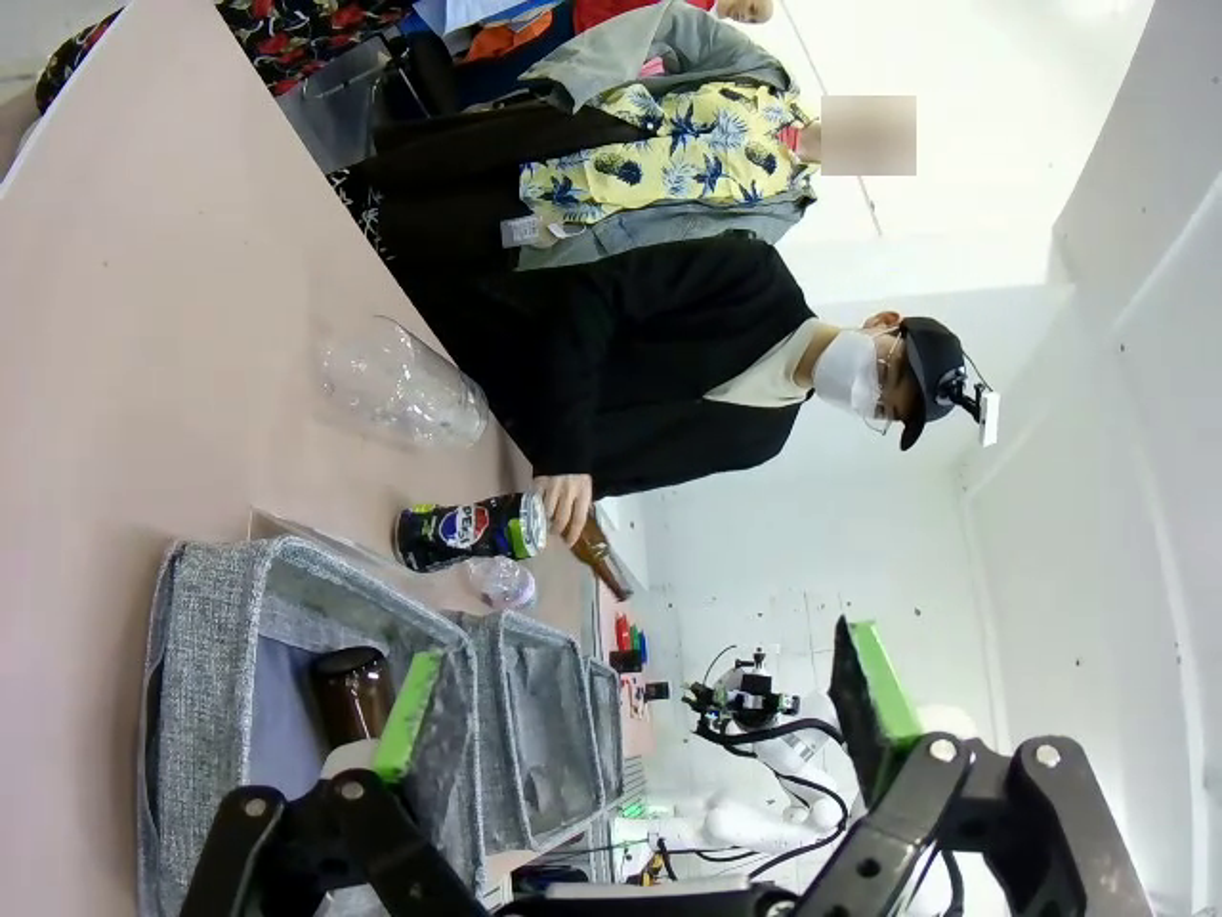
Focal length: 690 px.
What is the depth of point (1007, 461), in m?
2.98
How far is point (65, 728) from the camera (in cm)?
22.0
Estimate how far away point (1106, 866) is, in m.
0.06
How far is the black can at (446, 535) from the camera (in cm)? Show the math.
Physical size ≈ 13.8 cm
Edges: (392, 542), (545, 523)
Size in the image = √((545 - 392)² + (542 - 523)²) = 154 px
Distance = focal length × physical size / size in the image = 690 × 13.8 / 154 = 61.8 cm
